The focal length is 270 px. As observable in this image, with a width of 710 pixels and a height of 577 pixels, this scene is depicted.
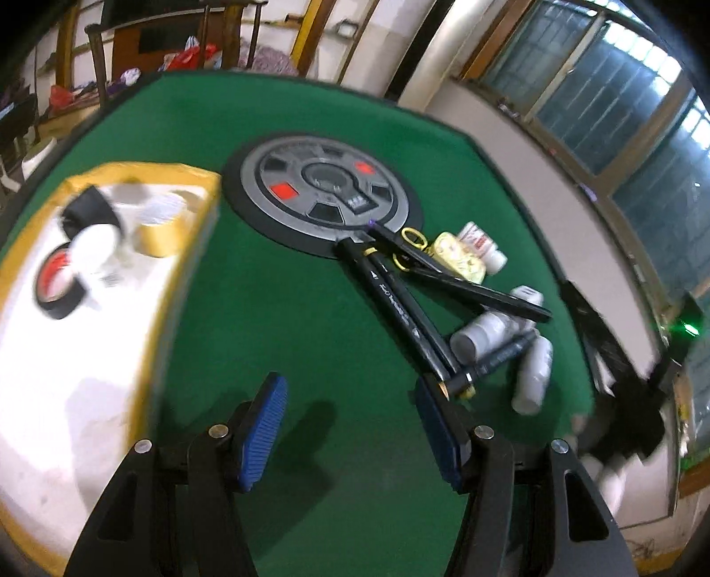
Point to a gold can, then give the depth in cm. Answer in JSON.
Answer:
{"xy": [159, 227], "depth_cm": 14.1}

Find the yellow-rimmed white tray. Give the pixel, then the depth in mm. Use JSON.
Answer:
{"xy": [191, 249], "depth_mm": 153}

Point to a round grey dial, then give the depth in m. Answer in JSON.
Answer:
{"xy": [324, 191], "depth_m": 0.261}

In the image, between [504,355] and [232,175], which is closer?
[504,355]

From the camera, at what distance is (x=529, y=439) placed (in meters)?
0.201

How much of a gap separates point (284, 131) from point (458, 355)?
0.340 m

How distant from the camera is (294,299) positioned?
0.191 metres

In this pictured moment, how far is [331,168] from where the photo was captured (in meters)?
0.287

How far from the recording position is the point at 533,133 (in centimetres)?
94.9

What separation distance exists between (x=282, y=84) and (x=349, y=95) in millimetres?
153

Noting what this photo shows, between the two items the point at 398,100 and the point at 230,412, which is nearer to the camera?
the point at 230,412

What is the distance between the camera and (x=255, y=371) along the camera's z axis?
157 mm

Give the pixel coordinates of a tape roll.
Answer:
(57, 289)

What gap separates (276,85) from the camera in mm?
397

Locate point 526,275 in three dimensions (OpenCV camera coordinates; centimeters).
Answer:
(25.4, -4.5, 33.5)

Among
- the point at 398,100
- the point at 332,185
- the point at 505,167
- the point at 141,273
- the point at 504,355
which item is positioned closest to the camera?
the point at 141,273

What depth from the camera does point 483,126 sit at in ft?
4.024

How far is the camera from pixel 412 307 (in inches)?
7.91

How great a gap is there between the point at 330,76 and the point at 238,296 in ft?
7.174

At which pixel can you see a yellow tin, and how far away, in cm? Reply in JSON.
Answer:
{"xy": [457, 258], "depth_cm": 26.2}

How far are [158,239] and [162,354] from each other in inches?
3.12

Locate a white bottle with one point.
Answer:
(93, 244)

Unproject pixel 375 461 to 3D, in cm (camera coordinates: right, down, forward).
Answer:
(1.6, 9.9, 15.3)
